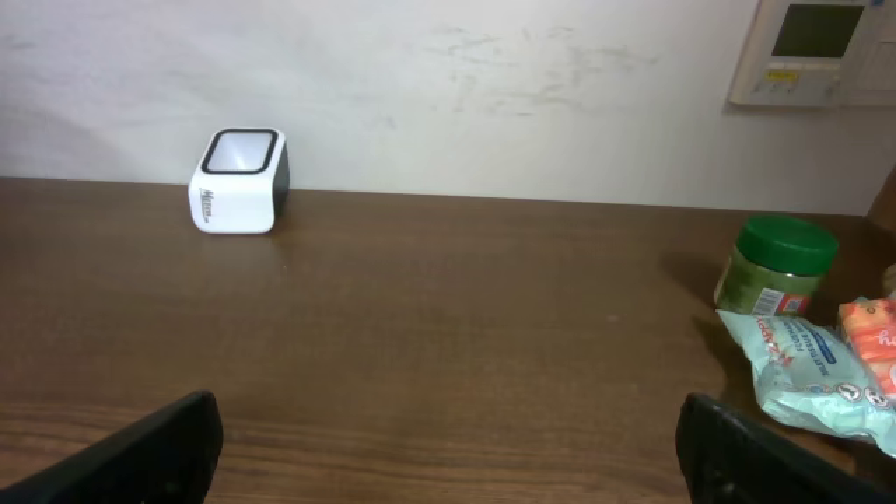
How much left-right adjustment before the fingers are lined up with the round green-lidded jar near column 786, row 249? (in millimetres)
263 millimetres right
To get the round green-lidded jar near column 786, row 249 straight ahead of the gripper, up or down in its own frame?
down
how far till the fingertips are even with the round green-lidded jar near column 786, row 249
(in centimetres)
24.8 centimetres
